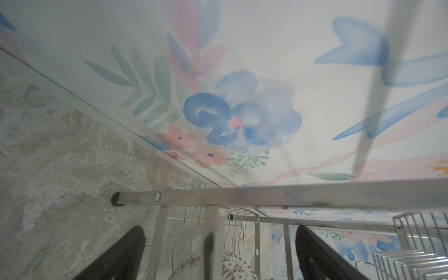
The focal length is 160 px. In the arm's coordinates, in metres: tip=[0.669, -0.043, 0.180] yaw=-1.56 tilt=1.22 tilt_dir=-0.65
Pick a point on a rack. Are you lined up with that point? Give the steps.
Rack: at (400, 195)
Spot straight below the gripper: (90, 224)
Offset right in the image ≈ 0.020 m
Offset up in the image ≈ 0.018 m
Image right, in the arm's axes = (cos(yaw), sin(yaw)) = (cos(-1.56), sin(-1.56)) = (0.011, -1.000)
Image up, in the arm's axes = (-sin(yaw), cos(yaw)) = (1.000, 0.011)
Move = offset right × image right + offset up × image up = 0.020 × (0.011, -1.000) + 0.018 × (1.000, 0.011) = (0.018, -0.020) m
New position = tip + move = (0.669, -0.043) + (0.018, -0.020) = (0.687, -0.063) m
Distance to move = √(0.018² + (-0.020)²) = 0.027 m
Lined up (within 0.02 m)? 0.027 ≥ 0.02, so no
